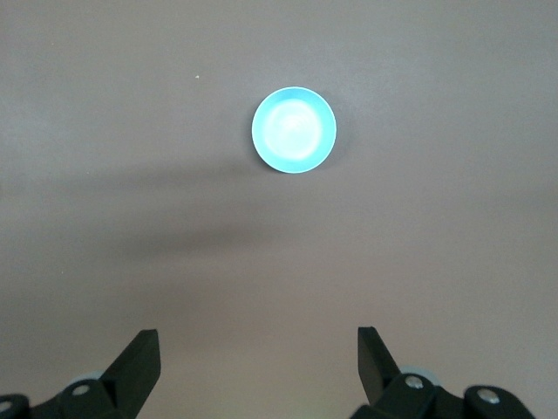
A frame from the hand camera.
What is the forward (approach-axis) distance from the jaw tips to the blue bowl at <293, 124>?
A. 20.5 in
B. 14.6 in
B.

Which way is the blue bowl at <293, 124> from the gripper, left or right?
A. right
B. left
A.

